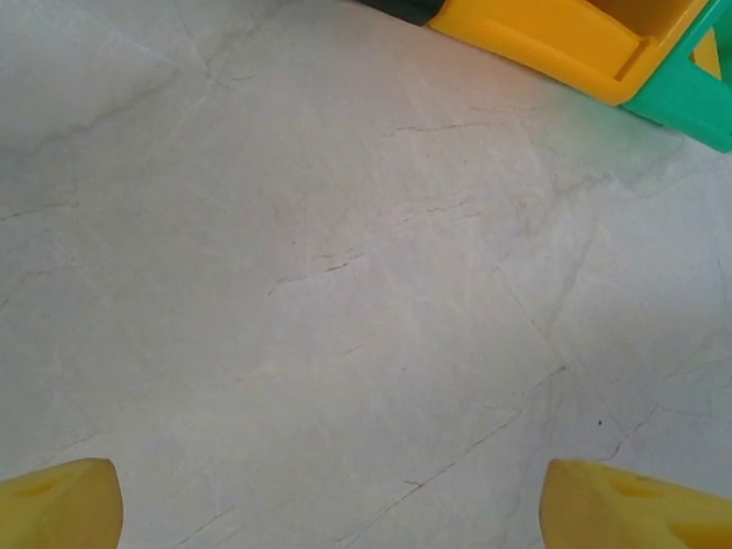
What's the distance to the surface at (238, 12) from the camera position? The depth is 18.0cm.
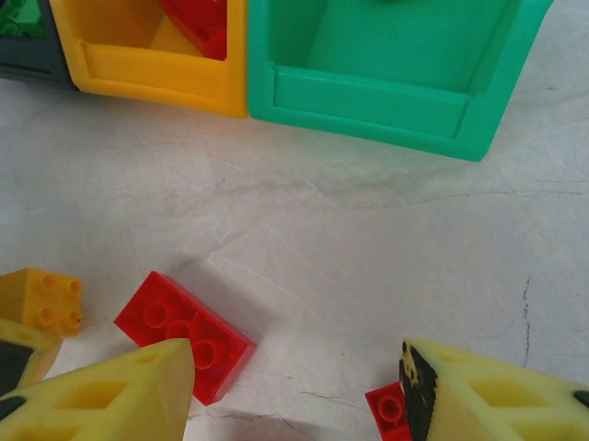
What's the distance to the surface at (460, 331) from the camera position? The depth is 17.0cm.
